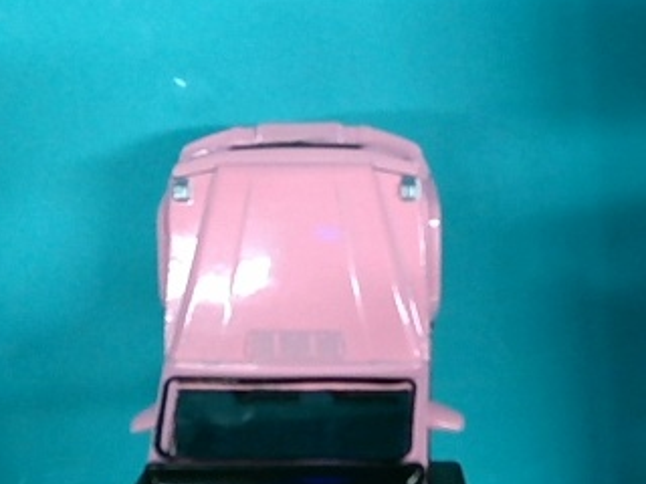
The vector from point [289, 152] to the pink jeep at [297, 319] has a length of 3.2cm.
Looking through the camera, the pink jeep at [297, 319] is about 14.7cm away.
Point [196, 79] appears at a camera distance of 17.7cm.
